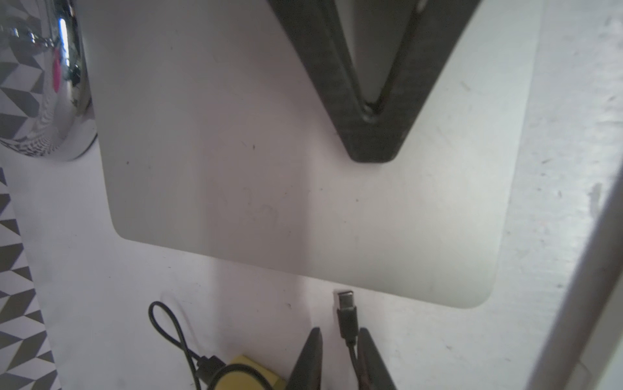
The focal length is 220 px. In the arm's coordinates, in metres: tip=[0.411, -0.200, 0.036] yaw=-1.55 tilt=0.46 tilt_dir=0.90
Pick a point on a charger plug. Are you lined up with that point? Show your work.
Charger plug: at (347, 313)
Where the gripper would land: (335, 305)
Error right in the image: about 0.007 m
Error up in the image: about 0.000 m
Image right, in the arm's axes = (cos(yaw), sin(yaw)) = (cos(-1.55), sin(-1.55)) = (0.021, -1.000)
Image up, in the arm's axes = (-sin(yaw), cos(yaw)) = (1.000, 0.021)
Move = error right * image right + error up * image up = 0.007 * (0.021, -1.000) + 0.000 * (1.000, 0.021) = (0.000, -0.007) m
Goal = tip + move = (0.411, -0.200) + (0.000, -0.007) = (0.411, -0.207) m
Length of the move = sqrt(0.000^2 + (-0.007)^2) = 0.007 m
Lined up (within 0.02 m)? 0.007 < 0.02, so yes
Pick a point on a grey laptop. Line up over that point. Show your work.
Grey laptop: at (269, 168)
Where the gripper would land: (335, 305)
Error right in the image: about -0.029 m
Error up in the image: about 0.064 m
Image right, in the arm's axes = (cos(yaw), sin(yaw)) = (cos(-1.55), sin(-1.55)) = (0.021, -1.000)
Image up, in the arm's axes = (-sin(yaw), cos(yaw)) = (1.000, 0.021)
Move = error right * image right + error up * image up = -0.029 * (0.021, -1.000) + 0.064 * (1.000, 0.021) = (0.063, 0.030) m
Goal = tip + move = (0.411, -0.200) + (0.063, 0.030) = (0.474, -0.170) m
Length of the move = sqrt(0.063^2 + 0.030^2) = 0.070 m
Lined up before the move (within 0.02 m)? 0.070 >= 0.02, so no
